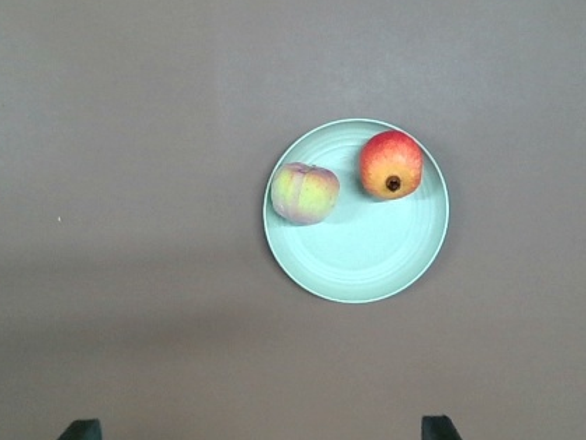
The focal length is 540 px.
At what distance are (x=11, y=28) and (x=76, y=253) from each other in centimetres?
28.6

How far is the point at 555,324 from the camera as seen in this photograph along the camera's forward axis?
2.301 feet

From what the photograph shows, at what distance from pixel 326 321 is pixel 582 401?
0.363 meters

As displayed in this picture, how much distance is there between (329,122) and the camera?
2.214 feet

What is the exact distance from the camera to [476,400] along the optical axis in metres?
0.714

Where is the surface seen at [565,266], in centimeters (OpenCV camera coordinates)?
(35.3, 6.0, 69.2)

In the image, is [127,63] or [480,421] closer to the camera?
[127,63]

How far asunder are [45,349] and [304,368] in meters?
0.341

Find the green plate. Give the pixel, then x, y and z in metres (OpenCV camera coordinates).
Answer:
[358,257], at (0.083, 0.048, 0.686)

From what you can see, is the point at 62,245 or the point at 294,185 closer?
the point at 294,185

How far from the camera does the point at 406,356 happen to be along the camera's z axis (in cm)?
70.8

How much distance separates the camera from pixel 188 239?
69.1 cm

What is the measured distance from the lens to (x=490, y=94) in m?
0.668

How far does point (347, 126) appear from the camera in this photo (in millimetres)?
663

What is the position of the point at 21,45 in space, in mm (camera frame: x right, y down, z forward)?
(-331, -213, 664)

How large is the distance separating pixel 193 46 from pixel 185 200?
0.619 feet

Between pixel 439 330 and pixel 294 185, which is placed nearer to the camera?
pixel 294 185

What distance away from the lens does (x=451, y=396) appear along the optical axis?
713 mm
